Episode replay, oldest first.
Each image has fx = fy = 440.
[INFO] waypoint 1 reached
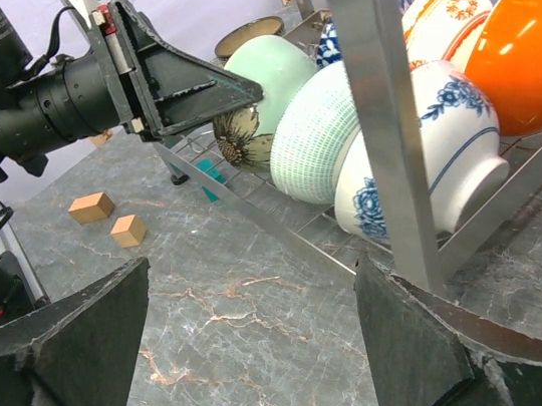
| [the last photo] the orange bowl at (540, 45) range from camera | 260 mm |
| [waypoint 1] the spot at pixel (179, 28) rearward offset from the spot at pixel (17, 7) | 170 mm |
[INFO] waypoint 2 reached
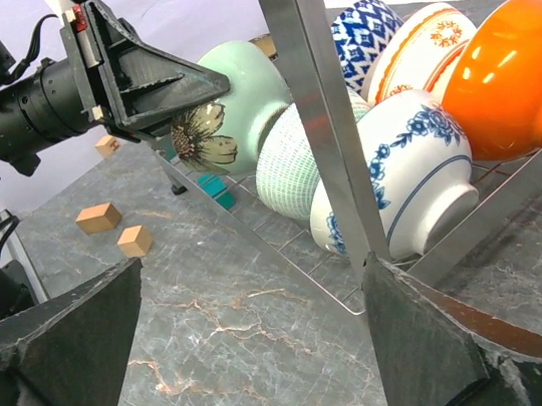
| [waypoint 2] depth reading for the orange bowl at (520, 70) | 268 mm |
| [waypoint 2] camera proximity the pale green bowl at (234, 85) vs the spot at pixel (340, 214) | the spot at pixel (340, 214) |
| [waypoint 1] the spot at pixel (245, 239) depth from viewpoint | 418 mm |
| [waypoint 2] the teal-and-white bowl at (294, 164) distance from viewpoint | 299 mm |
